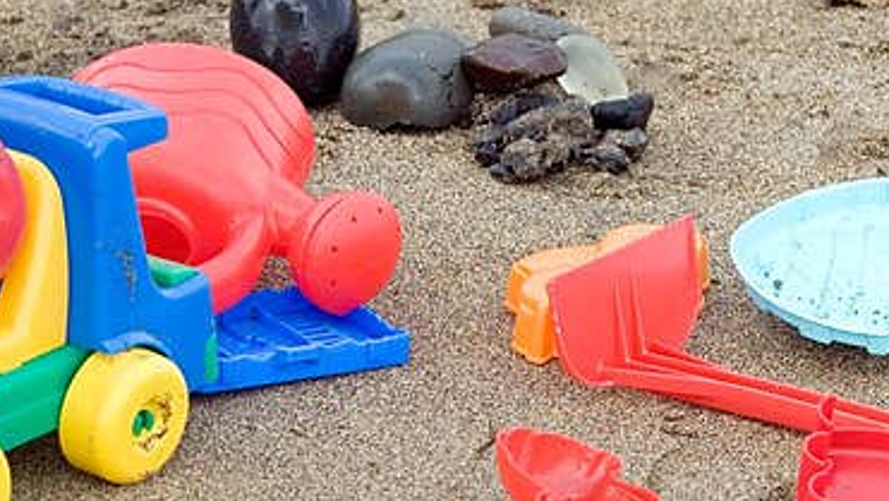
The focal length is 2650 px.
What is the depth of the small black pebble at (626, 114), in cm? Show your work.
Endpoints: (590, 112), (654, 111)
Real span: about 9.1 cm
Apparent span = sqrt((654 - 590)^2 + (112 - 111)^2) = 64 px
Distance from the camera = focal length * real span / apparent span = 2650 * 9.1 / 64 = 376.8 cm
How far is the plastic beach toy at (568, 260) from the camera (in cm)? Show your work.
Endpoints: (510, 331), (706, 238)
Real span: about 26.3 cm
Apparent span = sqrt((706 - 510)^2 + (331 - 238)^2) = 217 px
Distance from the camera = focal length * real span / apparent span = 2650 * 26.3 / 217 = 321.2 cm
